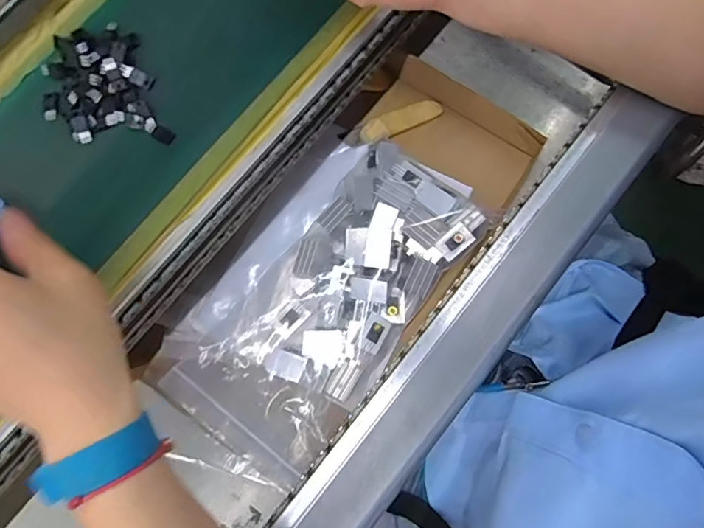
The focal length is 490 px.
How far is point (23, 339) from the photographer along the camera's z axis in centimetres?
22.7

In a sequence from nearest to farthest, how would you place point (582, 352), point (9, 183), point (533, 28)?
1. point (533, 28)
2. point (9, 183)
3. point (582, 352)

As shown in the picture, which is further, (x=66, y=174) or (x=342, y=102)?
(x=342, y=102)

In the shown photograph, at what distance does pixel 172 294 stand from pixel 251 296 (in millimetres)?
76

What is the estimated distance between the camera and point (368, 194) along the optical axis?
0.434m

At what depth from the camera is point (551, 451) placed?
0.887 feet

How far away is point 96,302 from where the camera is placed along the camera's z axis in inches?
9.88

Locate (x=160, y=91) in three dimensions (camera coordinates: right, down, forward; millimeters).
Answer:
(-139, -126, 365)

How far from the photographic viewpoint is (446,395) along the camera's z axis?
0.309 meters

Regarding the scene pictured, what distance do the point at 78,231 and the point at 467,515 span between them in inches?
15.74

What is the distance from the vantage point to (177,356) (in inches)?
16.63

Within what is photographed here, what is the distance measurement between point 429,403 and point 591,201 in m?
0.176

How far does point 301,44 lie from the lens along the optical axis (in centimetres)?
35.0

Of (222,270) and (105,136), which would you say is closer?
(105,136)

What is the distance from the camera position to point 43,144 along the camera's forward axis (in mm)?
365

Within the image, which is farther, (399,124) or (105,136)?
(399,124)

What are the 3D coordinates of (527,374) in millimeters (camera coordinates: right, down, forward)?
(152, 96, 415)

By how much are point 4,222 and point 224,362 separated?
0.199 metres

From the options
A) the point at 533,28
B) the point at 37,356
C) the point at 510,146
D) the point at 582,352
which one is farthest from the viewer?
the point at 510,146

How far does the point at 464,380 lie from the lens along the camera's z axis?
310 mm

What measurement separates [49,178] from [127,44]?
11.4cm

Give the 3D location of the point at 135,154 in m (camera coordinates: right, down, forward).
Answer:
(-0.155, -0.079, 0.362)

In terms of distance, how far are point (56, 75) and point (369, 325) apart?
29.9 centimetres
